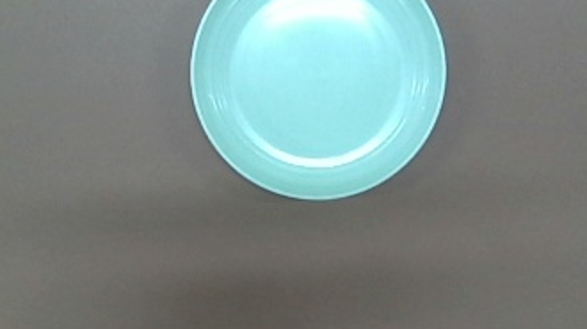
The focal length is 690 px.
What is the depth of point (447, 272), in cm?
58.5
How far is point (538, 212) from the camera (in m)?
0.581
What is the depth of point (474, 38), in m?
0.559
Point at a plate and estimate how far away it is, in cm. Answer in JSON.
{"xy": [319, 66], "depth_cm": 55.3}
